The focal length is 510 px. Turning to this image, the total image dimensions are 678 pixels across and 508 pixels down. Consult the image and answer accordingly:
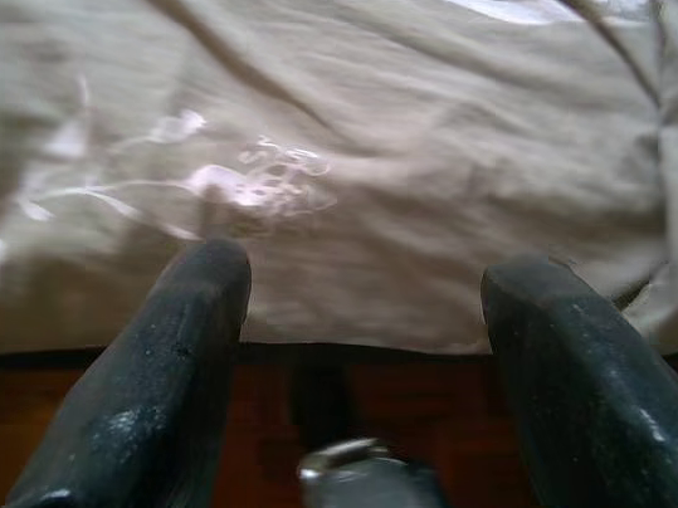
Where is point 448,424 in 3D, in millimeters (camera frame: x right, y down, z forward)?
(184, 289, 863)

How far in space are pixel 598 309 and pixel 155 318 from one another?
60 mm

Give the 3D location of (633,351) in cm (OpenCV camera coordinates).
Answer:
(3.6, 1.2, 6.3)

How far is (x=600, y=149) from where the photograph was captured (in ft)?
0.836

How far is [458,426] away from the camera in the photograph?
862 millimetres

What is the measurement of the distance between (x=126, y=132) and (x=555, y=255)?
22.7 centimetres

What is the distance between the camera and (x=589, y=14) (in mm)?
260

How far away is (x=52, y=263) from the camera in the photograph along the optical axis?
9.62 inches

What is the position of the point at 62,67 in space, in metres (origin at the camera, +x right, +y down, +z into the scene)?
(-0.137, -0.093, 0.246)

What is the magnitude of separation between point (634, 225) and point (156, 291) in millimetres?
245

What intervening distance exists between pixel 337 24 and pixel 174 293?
22.2 centimetres

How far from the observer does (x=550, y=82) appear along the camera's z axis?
0.256 meters

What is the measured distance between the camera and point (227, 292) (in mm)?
80

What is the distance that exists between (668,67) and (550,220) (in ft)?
0.304

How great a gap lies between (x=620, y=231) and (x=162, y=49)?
246mm

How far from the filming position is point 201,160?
0.247 meters

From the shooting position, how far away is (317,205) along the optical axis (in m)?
0.255

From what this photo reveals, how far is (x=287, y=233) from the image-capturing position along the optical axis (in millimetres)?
260
